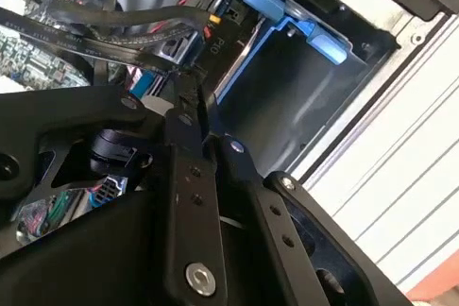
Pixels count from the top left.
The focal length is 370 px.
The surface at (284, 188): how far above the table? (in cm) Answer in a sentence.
It's 21.2 cm up.

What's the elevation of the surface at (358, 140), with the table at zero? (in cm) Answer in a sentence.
It's 0.0 cm up.

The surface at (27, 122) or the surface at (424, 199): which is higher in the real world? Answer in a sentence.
The surface at (27, 122) is higher.

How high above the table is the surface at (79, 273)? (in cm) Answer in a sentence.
Its height is 25.9 cm.

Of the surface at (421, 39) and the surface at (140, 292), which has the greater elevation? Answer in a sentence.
The surface at (140, 292) is higher.

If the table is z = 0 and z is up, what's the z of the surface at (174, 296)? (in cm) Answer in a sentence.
It's 26.3 cm up.

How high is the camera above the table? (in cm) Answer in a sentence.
The camera is at 30.7 cm.

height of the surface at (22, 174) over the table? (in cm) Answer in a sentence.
It's 24.8 cm up.

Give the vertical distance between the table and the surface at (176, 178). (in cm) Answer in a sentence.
Its height is 23.3 cm.

